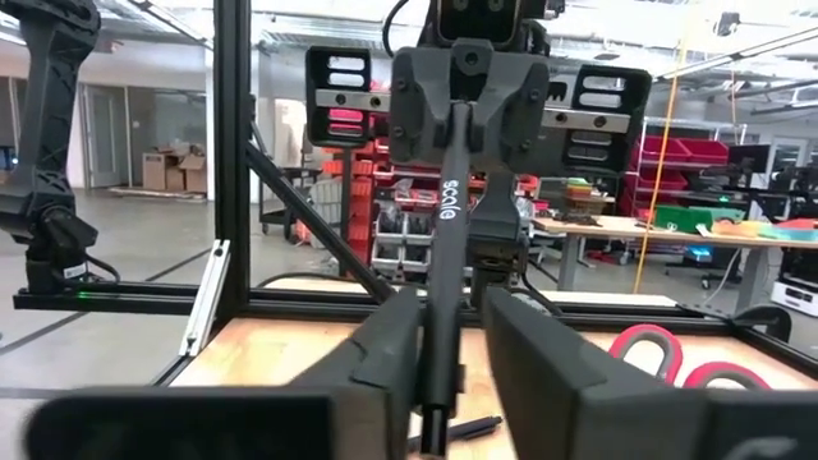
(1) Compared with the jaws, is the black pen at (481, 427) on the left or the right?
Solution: right
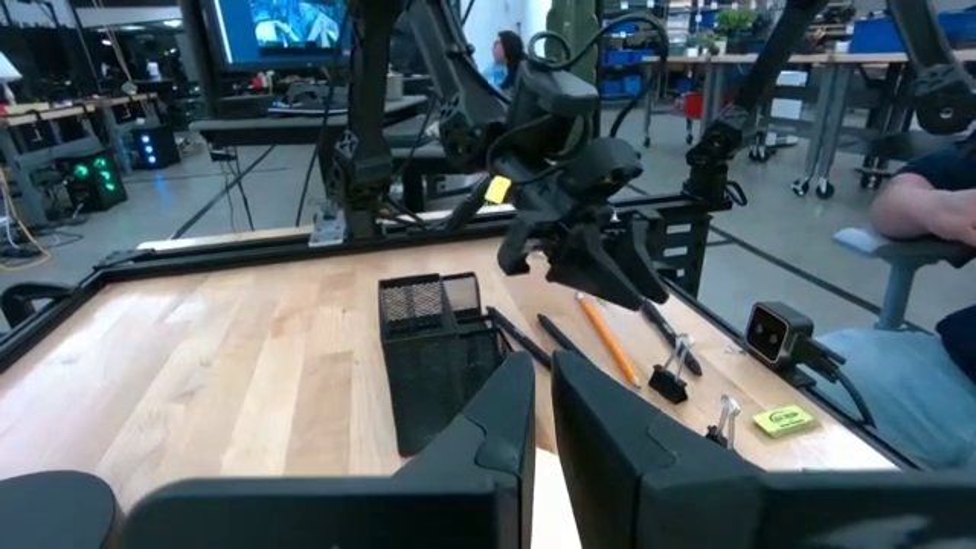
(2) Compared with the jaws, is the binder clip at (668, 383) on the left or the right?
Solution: right
